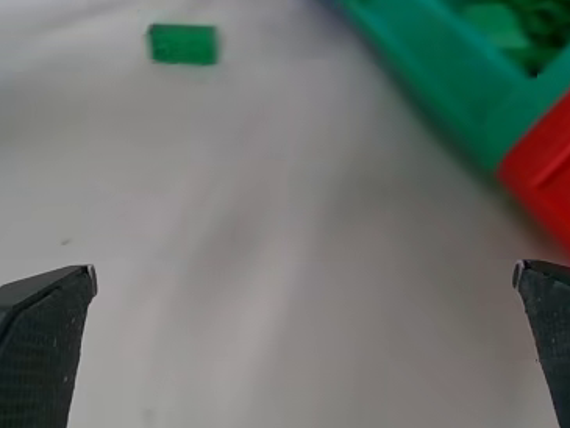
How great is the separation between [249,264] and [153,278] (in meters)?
0.034

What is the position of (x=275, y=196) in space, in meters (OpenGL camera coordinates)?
(-0.004, 0.007, -0.245)

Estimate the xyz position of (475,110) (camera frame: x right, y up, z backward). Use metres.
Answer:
(0.068, 0.037, -0.223)

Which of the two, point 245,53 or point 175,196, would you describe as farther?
point 245,53

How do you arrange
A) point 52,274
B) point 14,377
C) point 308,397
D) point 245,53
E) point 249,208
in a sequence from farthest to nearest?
point 245,53 > point 249,208 > point 308,397 > point 52,274 > point 14,377

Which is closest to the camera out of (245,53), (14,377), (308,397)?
(14,377)

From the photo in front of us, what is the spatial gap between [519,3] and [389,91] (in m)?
0.067

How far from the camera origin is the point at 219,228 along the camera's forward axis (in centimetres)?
23.3

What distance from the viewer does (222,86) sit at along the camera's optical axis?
0.299 meters

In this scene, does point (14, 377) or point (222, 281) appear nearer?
point (14, 377)

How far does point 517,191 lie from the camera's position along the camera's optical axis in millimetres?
205

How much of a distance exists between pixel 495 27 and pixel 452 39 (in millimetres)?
25

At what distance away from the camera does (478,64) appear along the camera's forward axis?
22.7cm

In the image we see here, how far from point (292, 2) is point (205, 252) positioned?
0.183 m

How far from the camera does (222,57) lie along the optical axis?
1.035 ft

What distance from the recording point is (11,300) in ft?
0.254

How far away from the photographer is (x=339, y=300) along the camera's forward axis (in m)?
0.208

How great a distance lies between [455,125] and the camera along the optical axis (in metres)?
0.232

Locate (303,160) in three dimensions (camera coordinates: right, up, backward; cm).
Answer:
(0.8, 2.2, -25.9)

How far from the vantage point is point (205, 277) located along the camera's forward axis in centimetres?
21.8

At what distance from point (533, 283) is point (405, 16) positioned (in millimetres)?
182

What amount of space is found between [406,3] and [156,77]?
123 mm

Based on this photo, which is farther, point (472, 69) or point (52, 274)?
point (472, 69)
